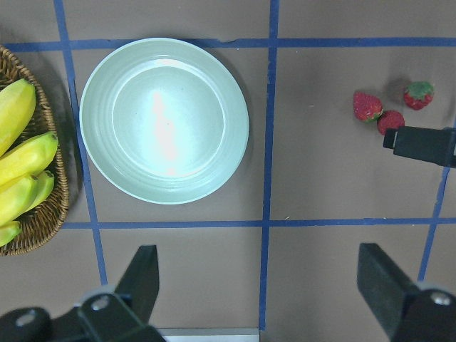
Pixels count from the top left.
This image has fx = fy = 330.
how far forward along the gripper's pointing direction is the pale mint plate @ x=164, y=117 relative to the finger tips
Answer:
approx. 10.2 inches
how far forward along the gripper's pointing direction is the strawberry @ x=418, y=94 relative to the finger tips
Answer:
approx. 9.7 inches
Determine the lateral and vertical displacement of the end effector required to align it with the pale mint plate in the gripper frame.
Answer:
4.0 inches to the left; 1.9 inches up
Horizontal alignment with the strawberry @ x=418, y=94 requires moving which way, left or right?
Answer:
right
In the picture from the camera on the wrist, what's the up/down difference between the strawberry @ x=418, y=94 and the gripper's direction line?
Answer:
3.0 inches up
